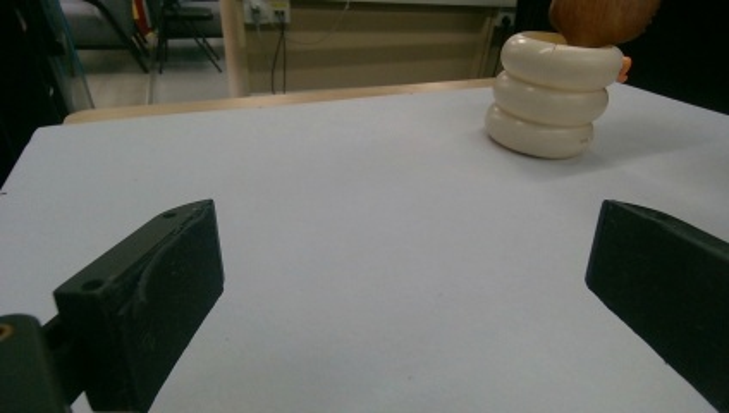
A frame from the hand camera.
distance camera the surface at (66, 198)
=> about 25.4 cm
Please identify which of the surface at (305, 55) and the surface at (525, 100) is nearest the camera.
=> the surface at (525, 100)
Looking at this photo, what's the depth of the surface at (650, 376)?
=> about 16.9 cm
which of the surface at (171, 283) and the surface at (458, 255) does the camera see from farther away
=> the surface at (458, 255)
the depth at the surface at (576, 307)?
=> about 20.1 cm
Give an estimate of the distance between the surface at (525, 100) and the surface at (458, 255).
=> about 18.6 cm
